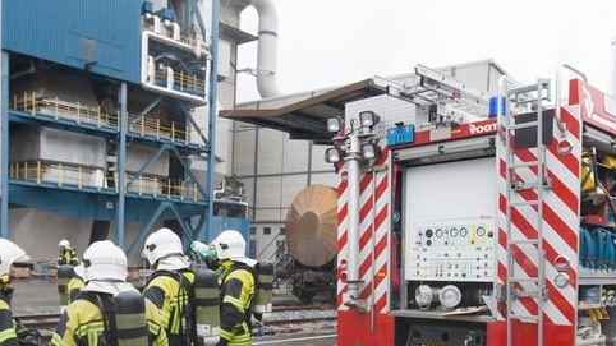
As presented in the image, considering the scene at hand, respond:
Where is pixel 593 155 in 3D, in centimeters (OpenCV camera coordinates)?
(233, -14, 545)

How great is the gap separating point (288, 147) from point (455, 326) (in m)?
32.8

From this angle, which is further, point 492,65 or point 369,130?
point 492,65

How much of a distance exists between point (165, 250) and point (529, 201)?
2820mm

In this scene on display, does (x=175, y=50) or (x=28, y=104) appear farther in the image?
(x=175, y=50)

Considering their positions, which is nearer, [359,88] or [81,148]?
[359,88]

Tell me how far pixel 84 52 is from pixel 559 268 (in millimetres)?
25978

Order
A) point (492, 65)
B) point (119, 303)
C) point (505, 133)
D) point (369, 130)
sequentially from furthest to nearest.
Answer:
point (492, 65), point (369, 130), point (505, 133), point (119, 303)

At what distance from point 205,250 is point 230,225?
1097 inches

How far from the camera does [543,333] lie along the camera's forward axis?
4897 millimetres

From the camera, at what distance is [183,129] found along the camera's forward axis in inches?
1311

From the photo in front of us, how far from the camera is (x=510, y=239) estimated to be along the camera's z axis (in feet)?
16.9

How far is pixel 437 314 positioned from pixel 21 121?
24.7 metres

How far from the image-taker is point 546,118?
501cm

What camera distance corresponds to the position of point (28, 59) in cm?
2648

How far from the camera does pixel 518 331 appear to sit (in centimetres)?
503

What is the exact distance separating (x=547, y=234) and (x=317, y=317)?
11.0 meters

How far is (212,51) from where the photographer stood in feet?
110

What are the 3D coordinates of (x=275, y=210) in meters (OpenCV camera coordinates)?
(-1.99, 2.24, 38.30)

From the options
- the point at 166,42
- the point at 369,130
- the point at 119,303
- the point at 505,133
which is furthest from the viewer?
the point at 166,42

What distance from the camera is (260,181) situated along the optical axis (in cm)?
3918

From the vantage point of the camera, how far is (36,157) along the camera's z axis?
2669 cm

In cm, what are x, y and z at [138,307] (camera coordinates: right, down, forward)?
(-92, 73, 342)
